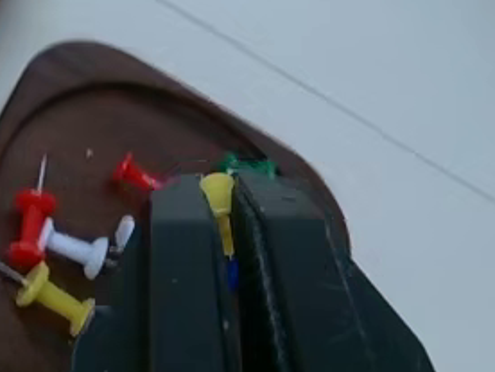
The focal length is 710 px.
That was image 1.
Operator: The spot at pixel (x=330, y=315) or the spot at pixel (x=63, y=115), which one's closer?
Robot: spot at pixel (x=330, y=315)
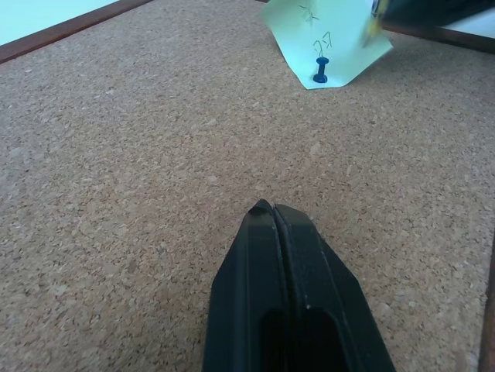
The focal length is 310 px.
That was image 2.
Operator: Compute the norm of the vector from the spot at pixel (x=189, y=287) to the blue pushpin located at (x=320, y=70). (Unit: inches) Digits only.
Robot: 5.2
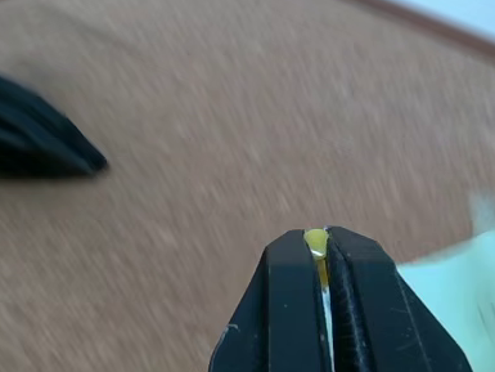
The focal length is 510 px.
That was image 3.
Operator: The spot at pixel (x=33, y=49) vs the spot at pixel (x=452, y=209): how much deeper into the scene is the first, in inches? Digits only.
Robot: 3.1
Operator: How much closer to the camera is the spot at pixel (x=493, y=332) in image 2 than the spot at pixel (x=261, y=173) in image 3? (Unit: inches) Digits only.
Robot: 4.0
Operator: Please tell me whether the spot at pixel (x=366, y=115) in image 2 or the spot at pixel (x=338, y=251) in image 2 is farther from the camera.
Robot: spot at pixel (x=366, y=115) in image 2
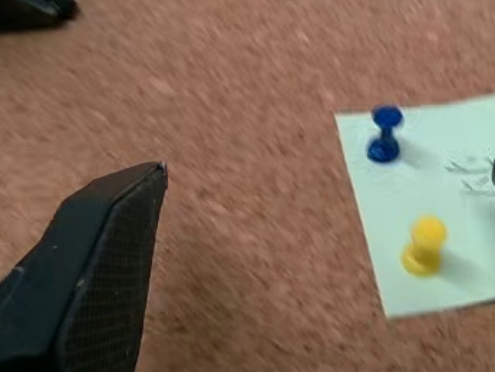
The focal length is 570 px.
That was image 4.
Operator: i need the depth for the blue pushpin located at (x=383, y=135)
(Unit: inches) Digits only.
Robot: 4.9
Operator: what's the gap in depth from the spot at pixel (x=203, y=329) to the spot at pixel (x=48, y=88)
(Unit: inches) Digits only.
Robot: 1.5
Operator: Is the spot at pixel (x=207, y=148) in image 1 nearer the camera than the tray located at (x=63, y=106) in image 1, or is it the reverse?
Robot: tray located at (x=63, y=106) in image 1
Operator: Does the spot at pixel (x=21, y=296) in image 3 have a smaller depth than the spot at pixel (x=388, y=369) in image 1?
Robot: nope
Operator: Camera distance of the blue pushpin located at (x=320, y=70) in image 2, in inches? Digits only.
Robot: 6.5
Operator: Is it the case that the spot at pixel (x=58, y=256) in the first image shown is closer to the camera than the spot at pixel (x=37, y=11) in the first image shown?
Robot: yep
